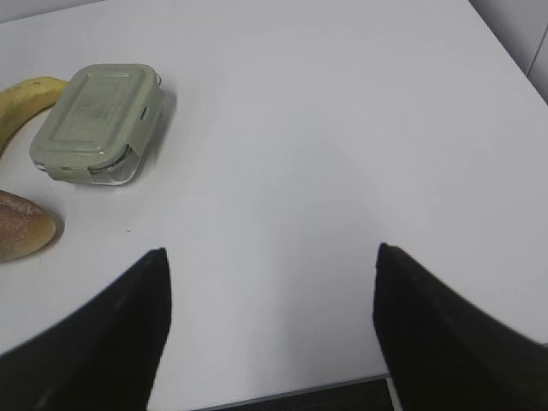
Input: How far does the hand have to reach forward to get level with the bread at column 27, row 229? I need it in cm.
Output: 23.2
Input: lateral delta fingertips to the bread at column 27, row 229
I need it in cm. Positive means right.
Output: -21.1
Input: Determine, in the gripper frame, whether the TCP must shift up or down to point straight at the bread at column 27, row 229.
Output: down
